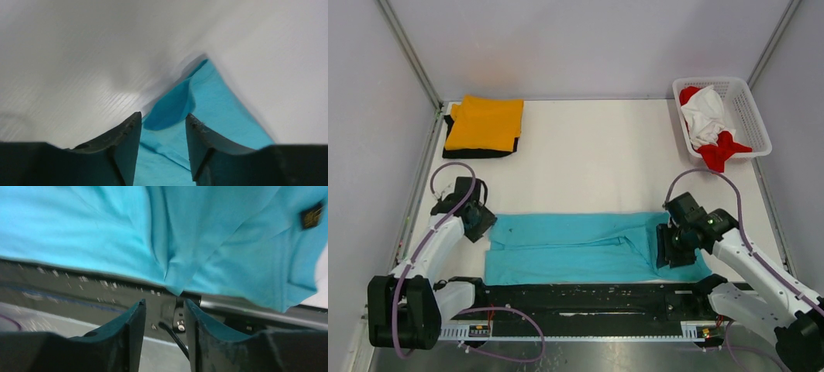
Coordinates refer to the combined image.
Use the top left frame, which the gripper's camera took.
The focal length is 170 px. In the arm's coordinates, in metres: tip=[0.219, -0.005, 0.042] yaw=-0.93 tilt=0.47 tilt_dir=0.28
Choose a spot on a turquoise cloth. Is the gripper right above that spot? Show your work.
Turquoise cloth: pixel (220, 112)
Going straight down, the gripper lands at: (157, 98)
Gap right in the picture ≈ 0.078 m
Gap up in the picture ≈ -0.026 m
Picture right, in the arm's axes = (cos(yaw), sin(yaw)) = (cos(-0.93), sin(-0.93)) = (0.598, -0.802)
Picture up, in the arm's axes = (-sin(yaw), cos(yaw)) = (0.802, 0.598)
Move = gap right × picture right + gap up × picture up = 0.078 × (0.598, -0.802) + (-0.026) × (0.802, 0.598) = (0.026, -0.078) m
New position = tip + move = (0.219, -0.005) + (0.026, -0.078) = (0.245, -0.083) m
Length of the move = √(0.026² + (-0.078)²) = 0.082 m
Lined up (within 0.02 m)? 0.082 ≥ 0.02, so no
